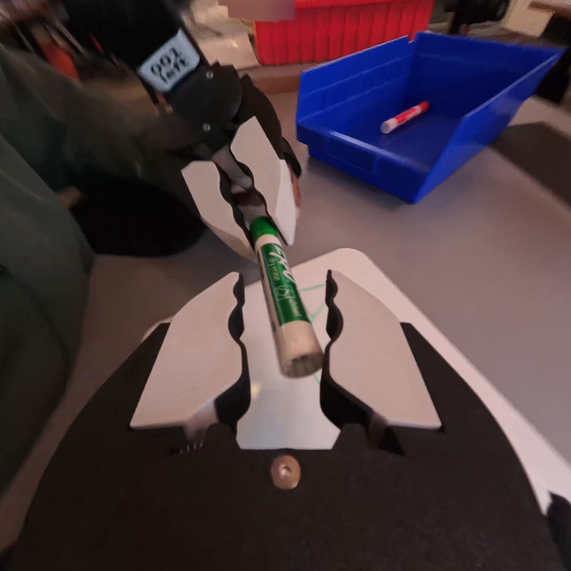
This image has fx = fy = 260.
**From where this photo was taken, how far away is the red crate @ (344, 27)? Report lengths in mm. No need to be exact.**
about 588 millimeters

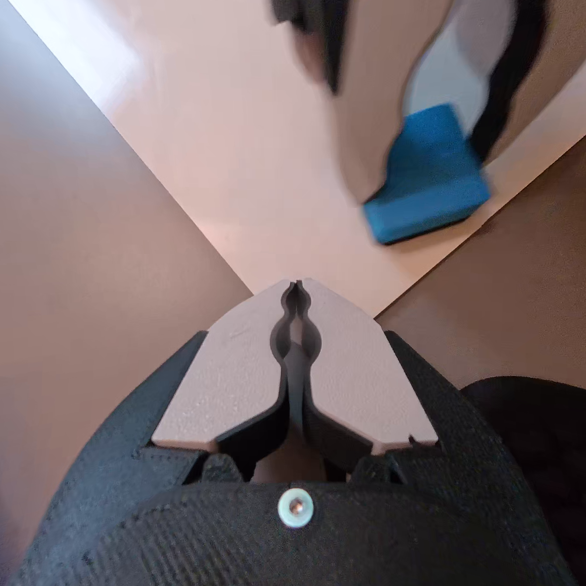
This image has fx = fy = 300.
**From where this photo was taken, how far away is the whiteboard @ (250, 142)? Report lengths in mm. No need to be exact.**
about 163 millimeters

